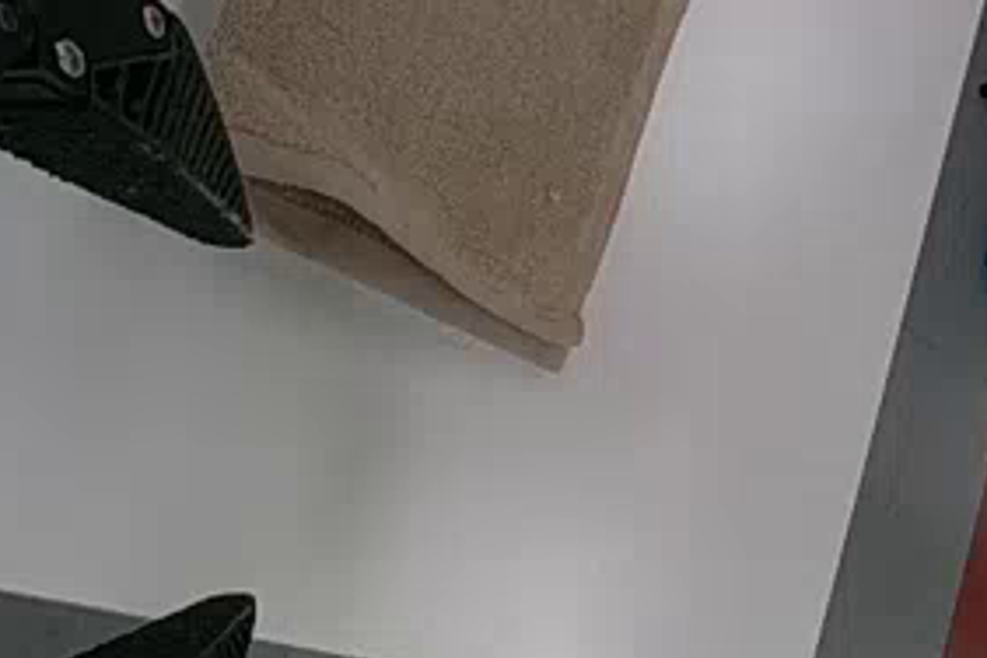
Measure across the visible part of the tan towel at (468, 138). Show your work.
Real size ~ 16.4 cm
Edge pixels: (211, 58), (626, 187)
Size in pixels = sqrt((626 - 211)**2 + (187 - 58)**2) = 435 px
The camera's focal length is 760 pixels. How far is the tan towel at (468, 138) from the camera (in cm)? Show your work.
Depth = focal length * real size / size in pixels = 760 * 16.4 / 435 = 28.7 cm
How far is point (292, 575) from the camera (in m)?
0.277
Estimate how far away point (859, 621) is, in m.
1.699
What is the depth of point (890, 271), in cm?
42.9
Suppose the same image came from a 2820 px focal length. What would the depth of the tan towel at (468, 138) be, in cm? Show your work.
Depth = focal length * real size / size in pixels = 2820 * 16.4 / 435 = 106.3 cm
